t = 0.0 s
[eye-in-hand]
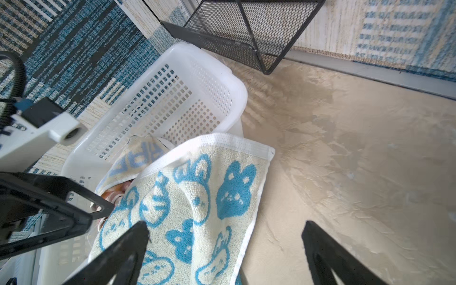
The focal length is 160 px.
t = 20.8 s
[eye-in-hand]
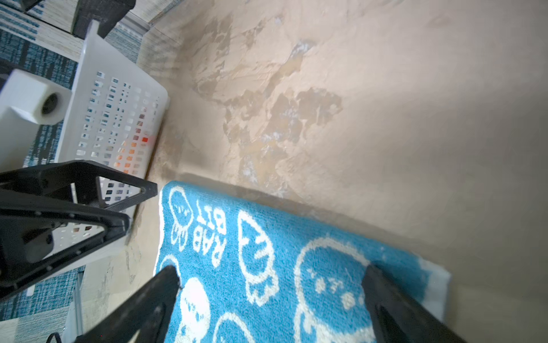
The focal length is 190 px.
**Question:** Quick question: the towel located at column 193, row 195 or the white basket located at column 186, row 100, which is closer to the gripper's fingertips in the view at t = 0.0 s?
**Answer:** towel

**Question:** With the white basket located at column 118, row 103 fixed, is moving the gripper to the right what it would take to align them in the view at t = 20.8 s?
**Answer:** no

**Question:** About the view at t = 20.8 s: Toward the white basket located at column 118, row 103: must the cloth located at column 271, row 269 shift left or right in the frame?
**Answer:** left

